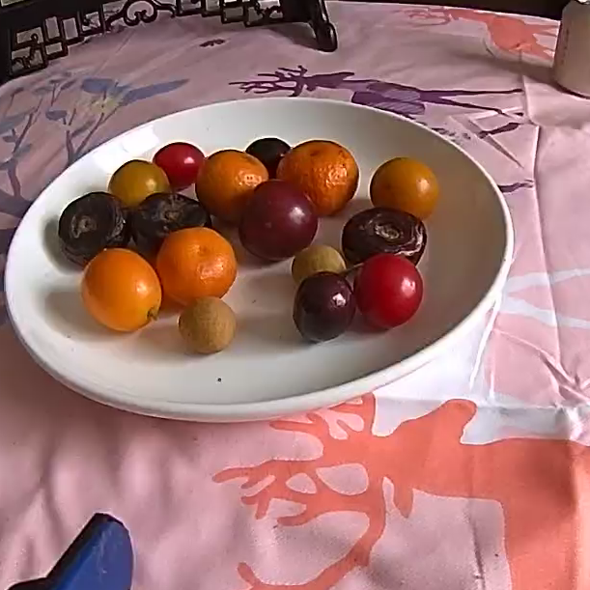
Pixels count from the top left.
In the camera image, which one lacks the other on its right side: the red tomato at <387, 289> or the small tan fruit at <205, 323>?
(A) the red tomato
(B) the small tan fruit
A
A speaker who always confuses left and right asks for 'the right one' of the small tan fruit at <205, 323> and the red tomato at <387, 289> in this picture. Which do they actually want, the red tomato at <387, 289> or the small tan fruit at <205, 323>?
(A) the red tomato
(B) the small tan fruit
B
